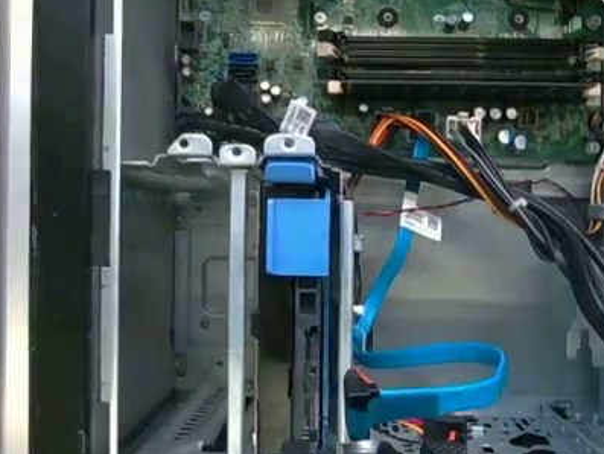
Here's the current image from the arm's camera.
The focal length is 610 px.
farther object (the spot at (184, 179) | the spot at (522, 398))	The spot at (522, 398).
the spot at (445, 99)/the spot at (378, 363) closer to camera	The spot at (378, 363).
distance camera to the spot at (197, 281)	14.5 inches.
